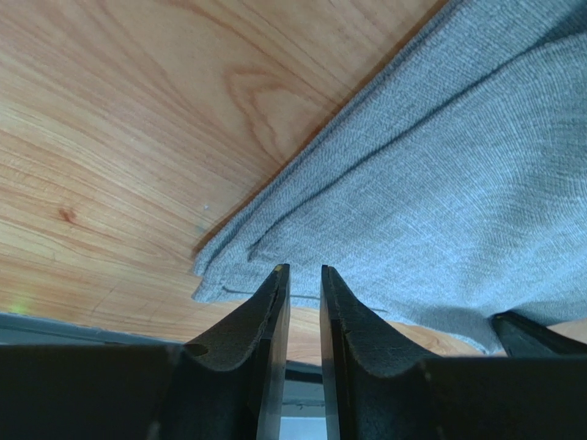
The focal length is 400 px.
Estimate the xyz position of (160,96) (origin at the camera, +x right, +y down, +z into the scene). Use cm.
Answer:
(-3.4, -3.2, 10.4)

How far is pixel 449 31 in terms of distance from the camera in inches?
3.83

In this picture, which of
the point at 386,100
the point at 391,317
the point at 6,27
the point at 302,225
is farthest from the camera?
the point at 391,317

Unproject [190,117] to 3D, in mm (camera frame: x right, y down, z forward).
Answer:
(-28, -28, 110)

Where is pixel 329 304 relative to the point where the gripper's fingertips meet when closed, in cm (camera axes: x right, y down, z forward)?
(0.5, 0.2, -4.4)

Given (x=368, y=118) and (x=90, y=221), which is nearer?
(x=368, y=118)

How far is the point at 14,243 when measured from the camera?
0.479ft

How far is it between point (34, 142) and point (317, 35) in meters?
0.082

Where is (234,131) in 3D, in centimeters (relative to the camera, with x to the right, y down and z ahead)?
(-1.7, -2.6, 11.7)

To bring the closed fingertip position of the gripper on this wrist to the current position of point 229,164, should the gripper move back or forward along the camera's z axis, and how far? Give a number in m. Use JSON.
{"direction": "back", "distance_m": 0.021}

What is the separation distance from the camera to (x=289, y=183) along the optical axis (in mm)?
135

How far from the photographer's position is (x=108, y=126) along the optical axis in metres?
0.110

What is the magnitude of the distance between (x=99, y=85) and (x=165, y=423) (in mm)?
92

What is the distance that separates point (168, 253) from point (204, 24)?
0.328ft

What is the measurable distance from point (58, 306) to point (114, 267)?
0.156 feet

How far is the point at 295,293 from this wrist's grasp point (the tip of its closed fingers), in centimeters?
5.9

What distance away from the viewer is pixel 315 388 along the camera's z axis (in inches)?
16.03

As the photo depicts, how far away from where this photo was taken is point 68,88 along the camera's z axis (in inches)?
3.89

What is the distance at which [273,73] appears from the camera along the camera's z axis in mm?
103

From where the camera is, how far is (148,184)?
0.428ft

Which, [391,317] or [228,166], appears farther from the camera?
[391,317]

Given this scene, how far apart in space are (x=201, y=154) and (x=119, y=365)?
9.7 cm

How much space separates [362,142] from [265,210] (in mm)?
44

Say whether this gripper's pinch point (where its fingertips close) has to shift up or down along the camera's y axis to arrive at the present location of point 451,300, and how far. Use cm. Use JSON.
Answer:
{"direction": "down", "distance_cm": 3.1}

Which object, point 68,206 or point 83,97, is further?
point 68,206

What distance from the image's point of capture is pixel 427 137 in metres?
0.127

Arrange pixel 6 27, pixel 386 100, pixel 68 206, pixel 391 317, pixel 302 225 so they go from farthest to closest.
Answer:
pixel 391 317 > pixel 302 225 > pixel 68 206 > pixel 386 100 > pixel 6 27
